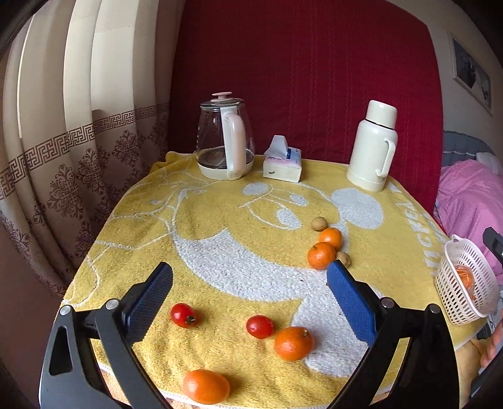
### Along the viewing direction, how far away is the white thermos, in millimeters?
Approximately 402 millimetres.

### I need the width of the tissue box. Answer in millimeters.
Around 94 millimetres, I'd say.

